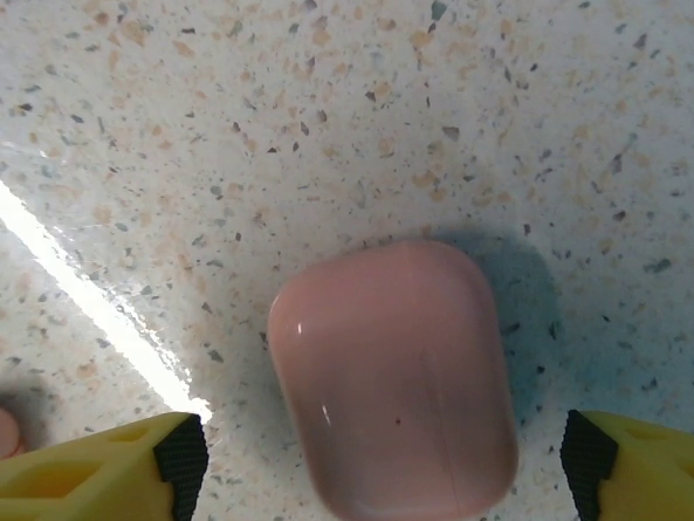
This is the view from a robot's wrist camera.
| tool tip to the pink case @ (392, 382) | 1.6 cm |
